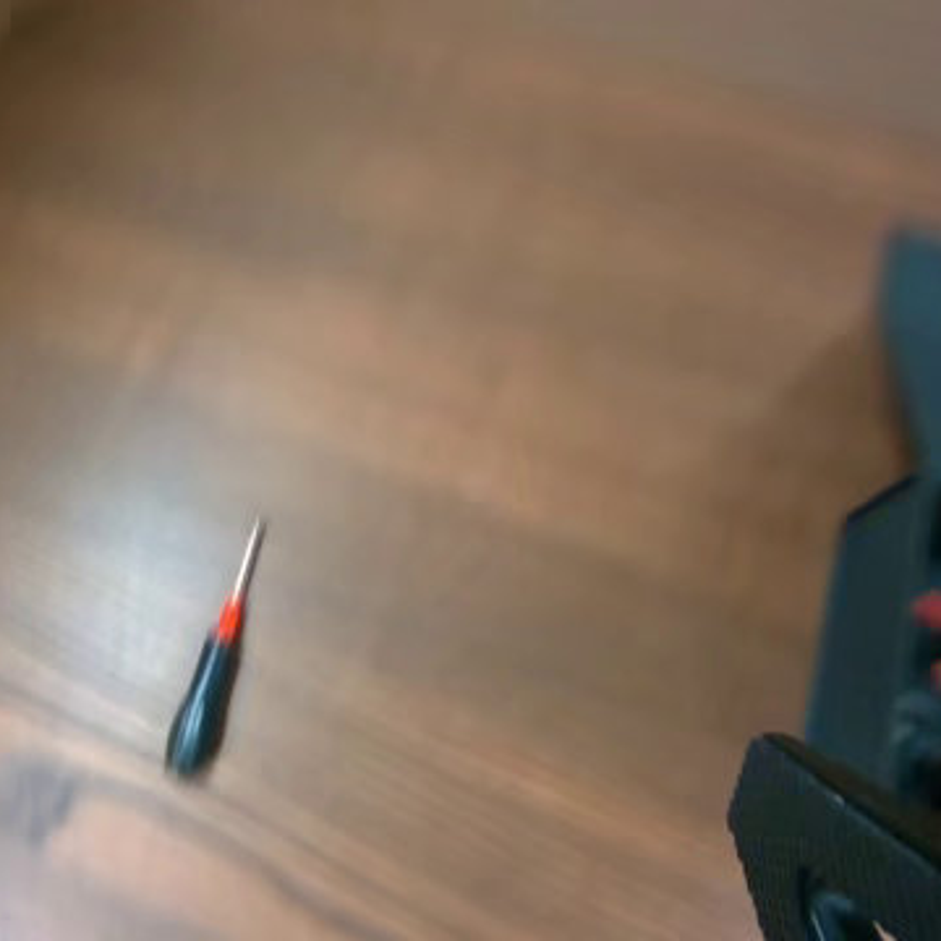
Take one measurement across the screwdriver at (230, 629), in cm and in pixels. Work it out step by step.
Actual size ≈ 13.8 cm
Edges: (182, 776), (263, 533)
Size in pixels = √((263 - 182)² + (776 - 533)²) = 256 px
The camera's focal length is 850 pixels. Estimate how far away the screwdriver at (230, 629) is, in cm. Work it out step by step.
Distance = focal length × actual size / size in pixels = 850 × 13.8 / 256 = 45.8 cm
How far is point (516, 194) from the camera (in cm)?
58.0
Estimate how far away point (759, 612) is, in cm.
46.9
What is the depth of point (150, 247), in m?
0.570
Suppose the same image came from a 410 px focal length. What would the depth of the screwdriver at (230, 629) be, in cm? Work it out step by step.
Distance = focal length × actual size / size in pixels = 410 × 13.8 / 256 = 22.1 cm
